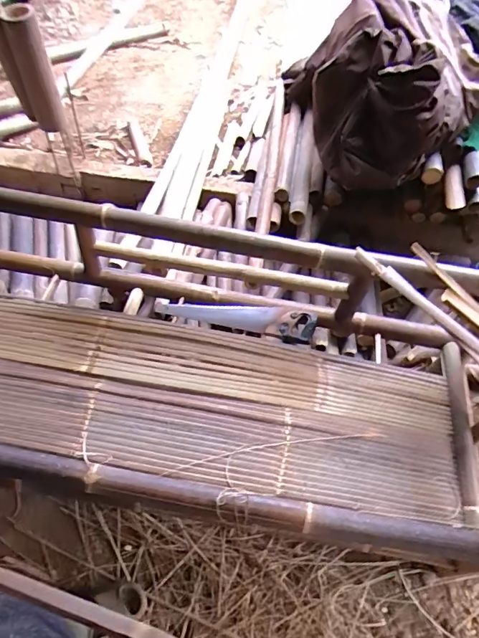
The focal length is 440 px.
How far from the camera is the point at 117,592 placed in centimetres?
119.0

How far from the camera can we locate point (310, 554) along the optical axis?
128.5 cm

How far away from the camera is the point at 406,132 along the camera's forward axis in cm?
142.2

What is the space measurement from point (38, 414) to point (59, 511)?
341mm

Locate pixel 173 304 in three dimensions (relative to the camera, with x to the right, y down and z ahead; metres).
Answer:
(-0.211, -0.047, 1.412)

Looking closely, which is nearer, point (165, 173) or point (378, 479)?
point (378, 479)

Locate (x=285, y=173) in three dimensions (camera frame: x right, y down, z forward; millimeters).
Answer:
(192, -605, 1825)

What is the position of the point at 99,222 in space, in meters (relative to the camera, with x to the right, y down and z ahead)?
(-0.387, -0.266, 1.215)

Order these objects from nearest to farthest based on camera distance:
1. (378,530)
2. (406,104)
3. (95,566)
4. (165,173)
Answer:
(378,530), (95,566), (406,104), (165,173)

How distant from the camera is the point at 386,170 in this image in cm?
151.7

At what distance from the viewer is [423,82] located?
1.349m

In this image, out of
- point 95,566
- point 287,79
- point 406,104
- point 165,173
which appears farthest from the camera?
point 287,79

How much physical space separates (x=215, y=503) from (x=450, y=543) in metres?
0.562

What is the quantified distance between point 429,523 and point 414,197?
110.8 centimetres

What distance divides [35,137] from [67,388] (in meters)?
1.235

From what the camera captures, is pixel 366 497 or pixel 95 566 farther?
pixel 95 566

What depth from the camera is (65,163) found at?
1.856 metres

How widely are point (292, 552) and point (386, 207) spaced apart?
1.271 metres

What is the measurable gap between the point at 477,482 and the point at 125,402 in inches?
38.38

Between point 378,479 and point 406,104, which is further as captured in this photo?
point 406,104

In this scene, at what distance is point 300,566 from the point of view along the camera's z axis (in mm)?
1264

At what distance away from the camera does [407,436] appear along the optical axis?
1196 mm

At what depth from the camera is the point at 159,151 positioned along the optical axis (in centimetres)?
207.3
